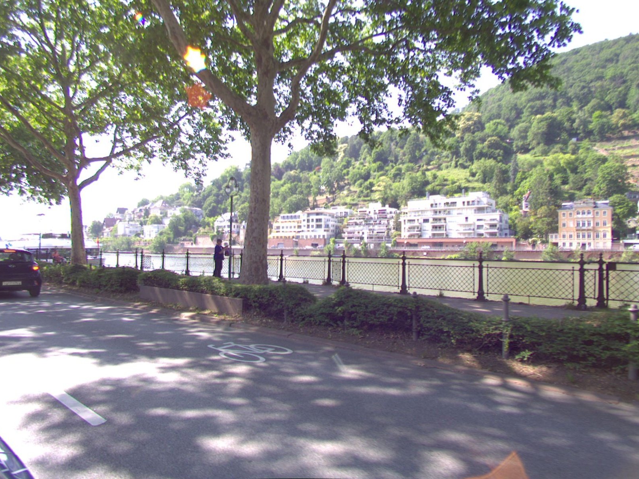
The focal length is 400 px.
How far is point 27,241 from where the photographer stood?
61900 mm

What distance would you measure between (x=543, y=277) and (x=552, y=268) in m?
0.29

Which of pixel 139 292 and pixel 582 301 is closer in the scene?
pixel 582 301

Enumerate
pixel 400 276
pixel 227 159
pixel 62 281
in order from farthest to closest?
pixel 227 159 → pixel 62 281 → pixel 400 276

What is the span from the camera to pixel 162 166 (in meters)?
28.3

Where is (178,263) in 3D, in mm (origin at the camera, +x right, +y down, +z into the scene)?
(-7200, 1191, 20066)

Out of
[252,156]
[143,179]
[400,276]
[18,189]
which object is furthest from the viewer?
[18,189]

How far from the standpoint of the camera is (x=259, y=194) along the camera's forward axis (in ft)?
37.0

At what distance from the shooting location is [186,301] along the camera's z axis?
9.60 metres

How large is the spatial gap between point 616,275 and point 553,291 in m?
1.40

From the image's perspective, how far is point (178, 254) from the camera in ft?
66.2

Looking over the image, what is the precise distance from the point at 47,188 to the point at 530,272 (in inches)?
1584

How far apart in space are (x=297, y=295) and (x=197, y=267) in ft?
41.7

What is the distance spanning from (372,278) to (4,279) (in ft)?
35.0

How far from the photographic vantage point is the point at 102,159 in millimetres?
19279

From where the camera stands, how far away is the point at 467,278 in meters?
11.3

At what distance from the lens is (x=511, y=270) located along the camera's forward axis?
1056 cm

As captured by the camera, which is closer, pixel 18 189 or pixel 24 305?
pixel 24 305

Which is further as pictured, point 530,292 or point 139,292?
point 139,292

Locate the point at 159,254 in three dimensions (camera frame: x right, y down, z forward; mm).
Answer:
(-8687, 778, 21189)

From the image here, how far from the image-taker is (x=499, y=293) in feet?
35.2

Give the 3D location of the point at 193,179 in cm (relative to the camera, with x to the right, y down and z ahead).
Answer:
(-873, -399, 2708)

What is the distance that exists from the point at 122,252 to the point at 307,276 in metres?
15.4
